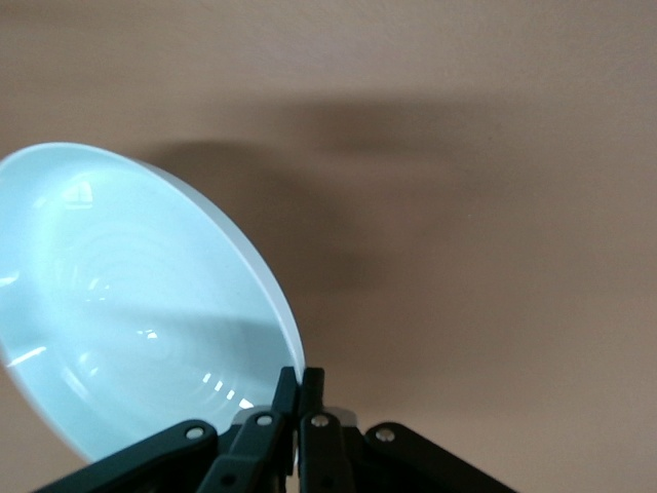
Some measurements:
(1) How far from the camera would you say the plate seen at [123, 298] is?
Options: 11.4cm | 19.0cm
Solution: 19.0cm
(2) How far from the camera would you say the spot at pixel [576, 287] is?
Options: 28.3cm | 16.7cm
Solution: 28.3cm
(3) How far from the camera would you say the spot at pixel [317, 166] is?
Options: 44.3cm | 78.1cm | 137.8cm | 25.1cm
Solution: 25.1cm
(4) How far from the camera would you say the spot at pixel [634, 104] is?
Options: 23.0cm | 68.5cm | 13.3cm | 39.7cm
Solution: 23.0cm
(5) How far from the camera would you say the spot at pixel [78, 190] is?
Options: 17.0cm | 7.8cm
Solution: 17.0cm
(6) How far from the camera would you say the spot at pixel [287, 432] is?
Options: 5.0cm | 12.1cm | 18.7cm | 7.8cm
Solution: 12.1cm
